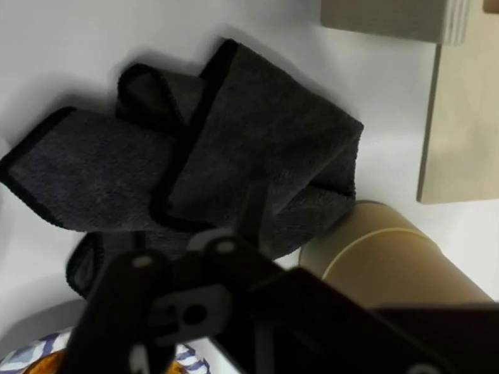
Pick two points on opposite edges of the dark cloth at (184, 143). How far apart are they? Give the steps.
True span ≈ 18.7 cm
Endpoints: (59, 109), (354, 191)
Span in the image = √((354 − 59)² + (191 − 109)²) = 306 px
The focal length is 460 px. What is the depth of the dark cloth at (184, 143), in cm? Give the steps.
Depth = focal length × true span / span in the image = 460 × 18.7 / 306 = 28.1 cm
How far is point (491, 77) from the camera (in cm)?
18.5
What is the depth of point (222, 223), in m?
0.243
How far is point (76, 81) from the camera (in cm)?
26.4
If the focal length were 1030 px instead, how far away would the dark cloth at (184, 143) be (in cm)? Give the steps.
Depth = focal length × true span / span in the image = 1030 × 18.7 / 306 = 62.9 cm
